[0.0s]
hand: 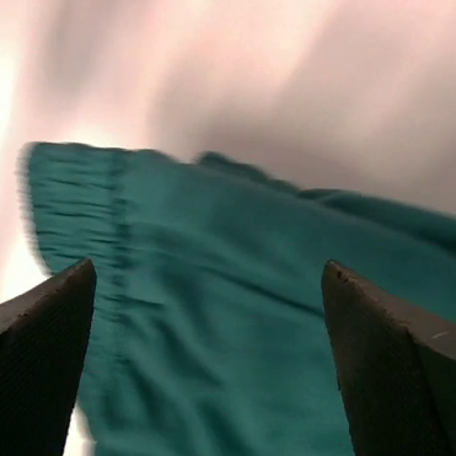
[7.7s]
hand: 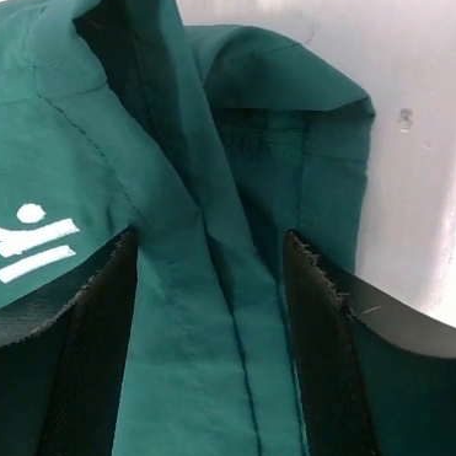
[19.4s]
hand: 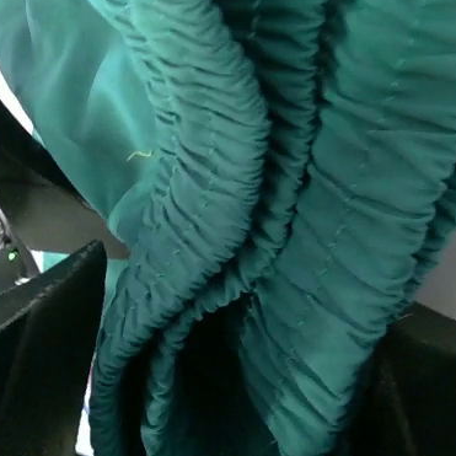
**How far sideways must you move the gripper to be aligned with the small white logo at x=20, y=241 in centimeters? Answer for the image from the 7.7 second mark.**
Left: 5.4 cm.

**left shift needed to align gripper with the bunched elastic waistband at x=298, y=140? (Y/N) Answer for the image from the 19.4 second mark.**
N.

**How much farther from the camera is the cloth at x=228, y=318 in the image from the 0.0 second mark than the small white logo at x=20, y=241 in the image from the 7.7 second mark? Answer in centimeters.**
7.2 cm.

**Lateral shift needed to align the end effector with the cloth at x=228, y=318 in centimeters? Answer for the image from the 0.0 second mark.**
Right: 1.2 cm.

